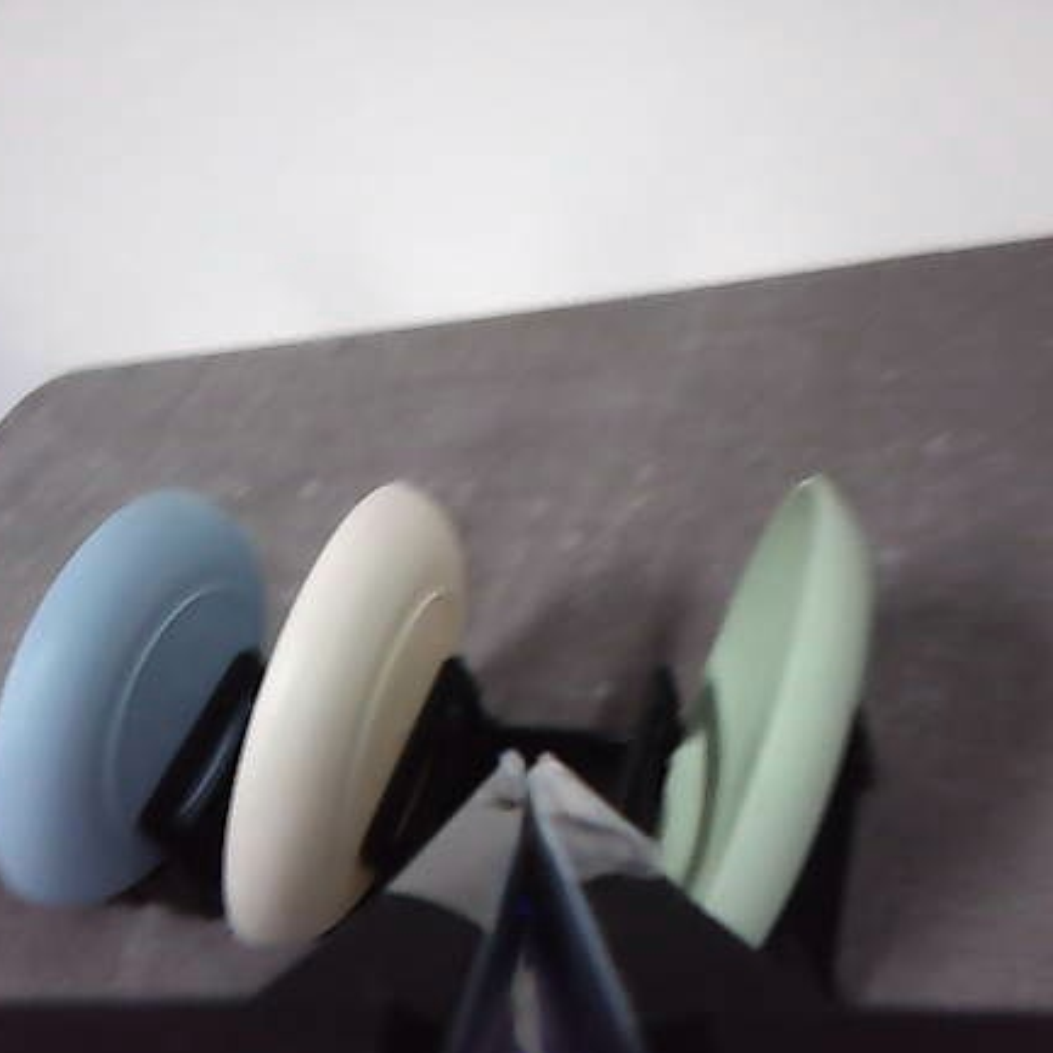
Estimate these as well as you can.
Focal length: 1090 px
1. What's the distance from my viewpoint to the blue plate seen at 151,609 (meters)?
0.466
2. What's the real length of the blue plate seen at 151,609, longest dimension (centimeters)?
18.3
